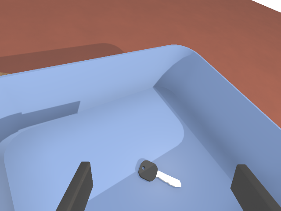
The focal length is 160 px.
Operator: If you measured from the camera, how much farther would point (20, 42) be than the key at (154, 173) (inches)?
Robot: 3.1 in.
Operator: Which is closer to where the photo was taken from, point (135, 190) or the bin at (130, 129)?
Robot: Point (135, 190).
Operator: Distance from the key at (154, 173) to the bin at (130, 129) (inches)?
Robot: 2.4 in.
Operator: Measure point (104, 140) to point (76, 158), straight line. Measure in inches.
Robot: 1.4 in.
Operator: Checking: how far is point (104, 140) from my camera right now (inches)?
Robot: 7.6 in.
